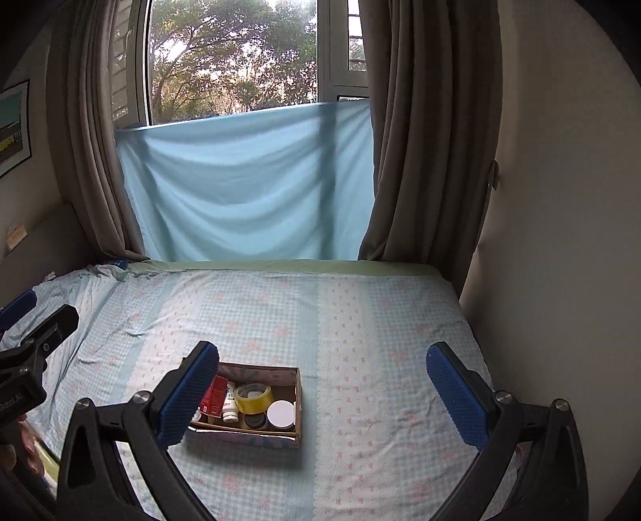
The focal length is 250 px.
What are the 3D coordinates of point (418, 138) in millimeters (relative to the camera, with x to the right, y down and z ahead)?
(314, -442, 662)

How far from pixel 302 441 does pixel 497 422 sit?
0.559m

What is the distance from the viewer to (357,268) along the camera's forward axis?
3.149ft

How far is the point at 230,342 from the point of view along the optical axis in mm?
703

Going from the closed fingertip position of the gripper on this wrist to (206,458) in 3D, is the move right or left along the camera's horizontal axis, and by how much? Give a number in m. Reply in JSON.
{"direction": "left", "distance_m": 0.276}

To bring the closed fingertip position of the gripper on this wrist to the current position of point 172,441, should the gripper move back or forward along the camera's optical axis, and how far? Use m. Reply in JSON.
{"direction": "back", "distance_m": 0.067}

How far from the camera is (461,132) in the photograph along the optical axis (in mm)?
658

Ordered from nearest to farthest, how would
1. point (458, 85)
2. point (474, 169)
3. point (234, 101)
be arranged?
point (458, 85) → point (474, 169) → point (234, 101)

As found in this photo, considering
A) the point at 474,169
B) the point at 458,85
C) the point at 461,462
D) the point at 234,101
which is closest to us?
the point at 461,462

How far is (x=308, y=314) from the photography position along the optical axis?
2.596 feet

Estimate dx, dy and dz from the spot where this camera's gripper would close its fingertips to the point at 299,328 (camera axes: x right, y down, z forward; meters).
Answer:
(-0.066, 0.130, 0.618)

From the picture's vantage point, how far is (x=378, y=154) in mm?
786

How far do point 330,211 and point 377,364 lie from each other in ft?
2.365

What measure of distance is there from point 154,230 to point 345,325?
1.202 metres

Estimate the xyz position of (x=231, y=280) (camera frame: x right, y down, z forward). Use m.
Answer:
(-0.347, 0.022, 0.915)

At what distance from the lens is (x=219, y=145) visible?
907 millimetres

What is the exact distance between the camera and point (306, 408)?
55.3cm

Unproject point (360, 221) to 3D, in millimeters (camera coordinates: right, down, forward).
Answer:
(185, -250, 1129)

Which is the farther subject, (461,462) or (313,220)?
(313,220)

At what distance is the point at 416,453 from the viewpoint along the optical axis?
433mm

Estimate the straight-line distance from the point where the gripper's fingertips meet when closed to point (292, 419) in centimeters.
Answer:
45.8

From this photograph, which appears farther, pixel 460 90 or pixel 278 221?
pixel 278 221

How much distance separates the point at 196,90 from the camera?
2.504ft

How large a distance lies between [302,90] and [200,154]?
52.7 centimetres

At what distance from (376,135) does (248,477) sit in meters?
1.075

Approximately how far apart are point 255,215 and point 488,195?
1015 millimetres
